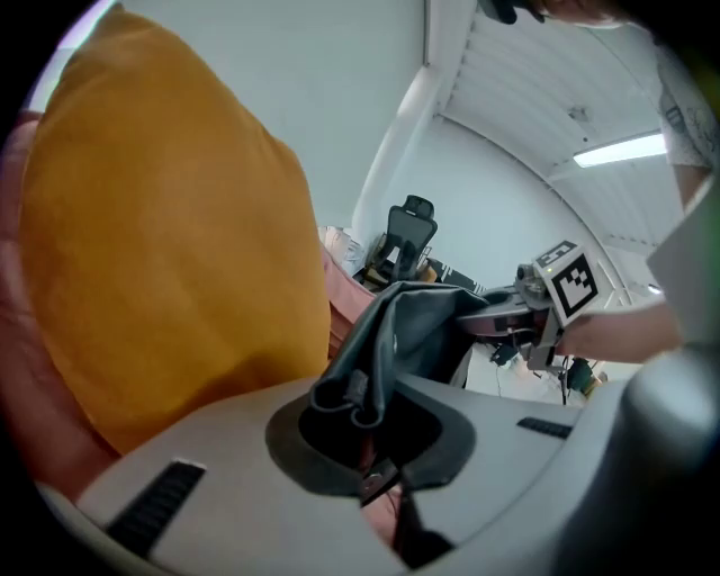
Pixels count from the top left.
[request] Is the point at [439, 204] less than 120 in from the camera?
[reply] yes
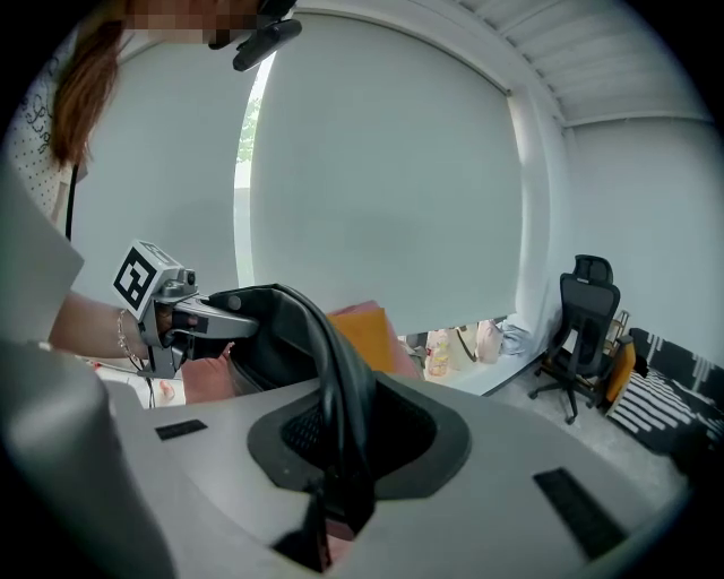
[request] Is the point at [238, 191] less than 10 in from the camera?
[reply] no
